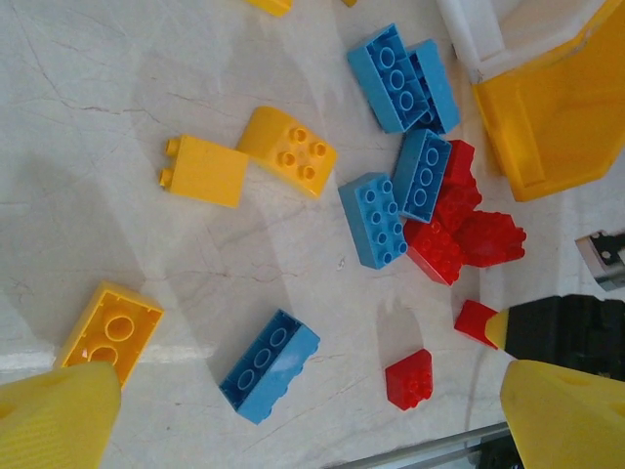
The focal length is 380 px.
the blue brick at pixel (x=269, y=366) depth estimate = 0.234 m
depth to the small red brick at pixel (x=408, y=378) = 0.313 m
relative depth the spot at pixel (x=327, y=400) wrt the yellow brick at pixel (x=109, y=327) = 0.108 m
the spot at pixel (x=481, y=249) or the spot at pixel (x=186, y=209) nearer camera = the spot at pixel (x=186, y=209)
range to the spot at pixel (x=595, y=217) = 0.494 m
lens-to-spot at pixel (x=312, y=89) distance = 0.251 m
the yellow brick at pixel (x=109, y=327) ↔ the small red brick at pixel (x=408, y=378) distance = 0.231 m
